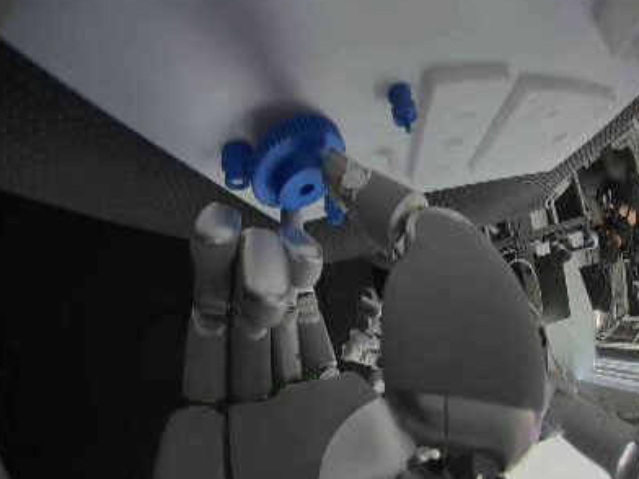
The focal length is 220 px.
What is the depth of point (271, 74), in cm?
8.7
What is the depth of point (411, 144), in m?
0.158
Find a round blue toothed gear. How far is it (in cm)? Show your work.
Pixel: (287, 163)
Opposite edges: (273, 206), (317, 114)
Apparent span = √((317 − 273)² + (206 − 114)²) = 102 px
Real span ≈ 5.5 cm
Depth = focal length × real span / apparent span = 220 × 5.5 / 102 = 11.9 cm
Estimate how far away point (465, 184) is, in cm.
25.3
